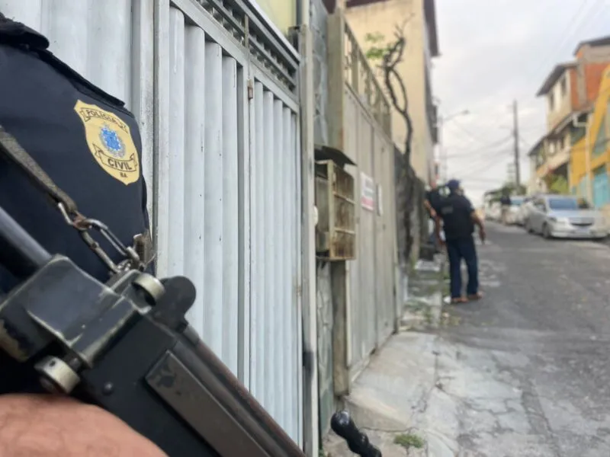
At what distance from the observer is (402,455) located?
124 inches

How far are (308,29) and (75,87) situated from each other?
2.33 meters

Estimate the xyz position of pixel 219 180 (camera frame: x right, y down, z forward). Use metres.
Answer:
(-0.33, -0.19, 2.02)

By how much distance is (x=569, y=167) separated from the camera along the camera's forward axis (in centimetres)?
2664

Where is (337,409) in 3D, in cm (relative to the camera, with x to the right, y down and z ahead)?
(23, 129, 367)

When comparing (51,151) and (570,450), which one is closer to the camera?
(51,151)

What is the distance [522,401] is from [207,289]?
330 centimetres

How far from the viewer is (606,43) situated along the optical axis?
26.1 m

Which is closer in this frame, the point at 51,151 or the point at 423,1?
the point at 51,151

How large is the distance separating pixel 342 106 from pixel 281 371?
2066 millimetres

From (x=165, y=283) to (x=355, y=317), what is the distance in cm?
354

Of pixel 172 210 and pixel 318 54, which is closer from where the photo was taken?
pixel 172 210

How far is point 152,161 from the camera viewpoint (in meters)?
1.57

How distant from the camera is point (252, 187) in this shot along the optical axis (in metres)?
2.33

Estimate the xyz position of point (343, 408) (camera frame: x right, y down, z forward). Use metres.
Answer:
(0.27, 1.27, 3.63)

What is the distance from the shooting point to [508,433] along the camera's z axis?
363cm

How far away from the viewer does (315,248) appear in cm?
315

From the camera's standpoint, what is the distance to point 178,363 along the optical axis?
0.84 metres

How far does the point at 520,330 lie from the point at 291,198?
4542 millimetres

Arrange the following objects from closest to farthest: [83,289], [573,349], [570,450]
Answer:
[83,289]
[570,450]
[573,349]

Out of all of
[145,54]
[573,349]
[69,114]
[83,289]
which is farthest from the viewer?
[573,349]

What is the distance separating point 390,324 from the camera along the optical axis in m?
5.82

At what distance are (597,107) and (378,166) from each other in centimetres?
1983
